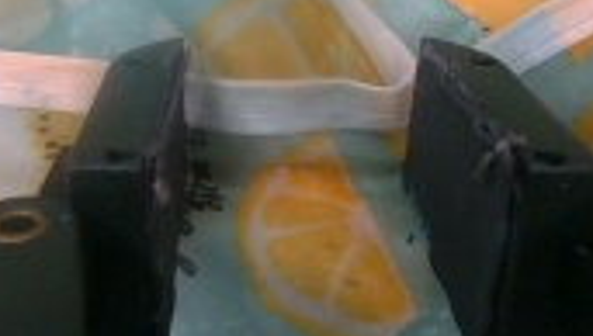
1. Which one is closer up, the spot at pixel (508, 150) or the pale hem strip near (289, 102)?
spot at pixel (508, 150)
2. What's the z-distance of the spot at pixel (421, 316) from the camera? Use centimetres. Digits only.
10.2
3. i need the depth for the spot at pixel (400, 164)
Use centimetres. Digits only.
11.1
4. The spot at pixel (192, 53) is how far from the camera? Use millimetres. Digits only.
114
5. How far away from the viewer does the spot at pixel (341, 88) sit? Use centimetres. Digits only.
10.6
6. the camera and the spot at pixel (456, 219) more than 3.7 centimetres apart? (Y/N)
Y
